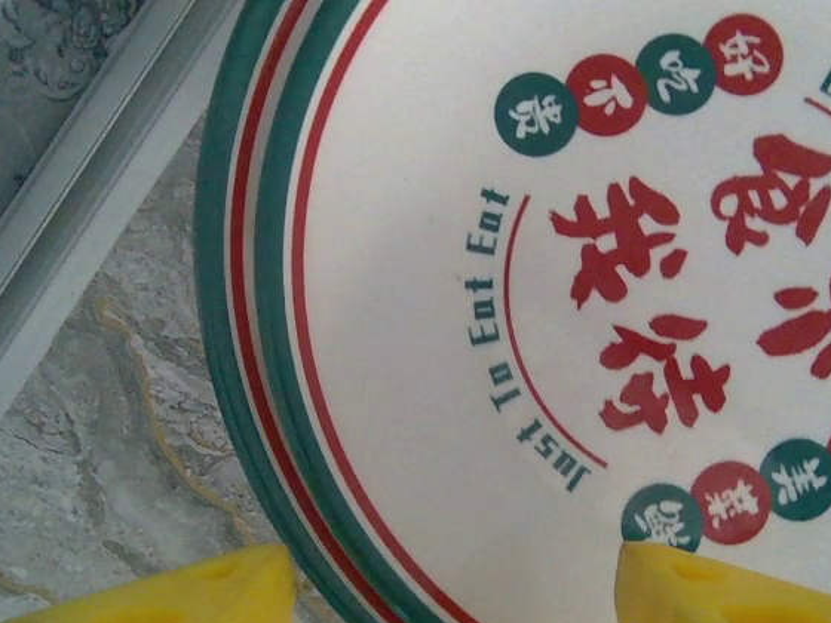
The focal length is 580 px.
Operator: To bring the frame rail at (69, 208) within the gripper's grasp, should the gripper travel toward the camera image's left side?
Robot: yes
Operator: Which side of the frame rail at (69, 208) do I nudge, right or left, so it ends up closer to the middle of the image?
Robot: left
